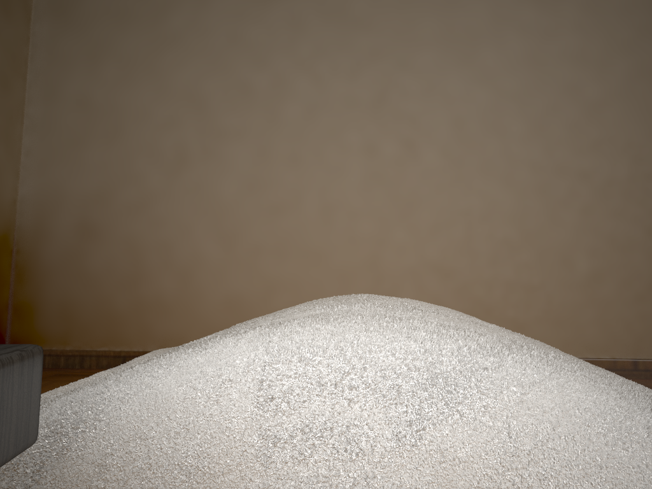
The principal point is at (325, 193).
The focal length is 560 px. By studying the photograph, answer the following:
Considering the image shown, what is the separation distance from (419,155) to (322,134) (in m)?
0.56

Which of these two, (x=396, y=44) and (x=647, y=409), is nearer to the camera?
(x=647, y=409)

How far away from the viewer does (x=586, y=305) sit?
2.95m

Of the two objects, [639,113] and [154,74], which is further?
[154,74]

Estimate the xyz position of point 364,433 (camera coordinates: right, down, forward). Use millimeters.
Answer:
(24, 147, 343)

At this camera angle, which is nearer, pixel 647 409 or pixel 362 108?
pixel 647 409

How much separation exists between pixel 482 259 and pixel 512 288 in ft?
0.71

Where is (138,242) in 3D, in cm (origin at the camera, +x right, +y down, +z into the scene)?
(-107, 28, 320)

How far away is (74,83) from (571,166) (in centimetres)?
290

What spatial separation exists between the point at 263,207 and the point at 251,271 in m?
0.36

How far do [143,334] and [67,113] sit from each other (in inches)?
54.3

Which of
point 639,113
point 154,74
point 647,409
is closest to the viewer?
point 647,409

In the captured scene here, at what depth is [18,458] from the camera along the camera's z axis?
380 mm

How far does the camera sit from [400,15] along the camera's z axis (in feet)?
10.6

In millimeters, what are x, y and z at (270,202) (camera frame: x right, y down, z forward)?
(-310, 47, 3163)

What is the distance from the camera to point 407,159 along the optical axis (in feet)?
10.3

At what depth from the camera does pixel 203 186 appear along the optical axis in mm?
3207

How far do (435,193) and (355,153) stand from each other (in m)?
0.49

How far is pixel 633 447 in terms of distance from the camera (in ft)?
1.12

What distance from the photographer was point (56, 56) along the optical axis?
11.1 ft

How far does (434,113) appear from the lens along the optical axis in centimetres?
315

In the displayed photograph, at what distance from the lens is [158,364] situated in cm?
43

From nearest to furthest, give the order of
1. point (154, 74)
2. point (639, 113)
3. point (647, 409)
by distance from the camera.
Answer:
point (647, 409)
point (639, 113)
point (154, 74)
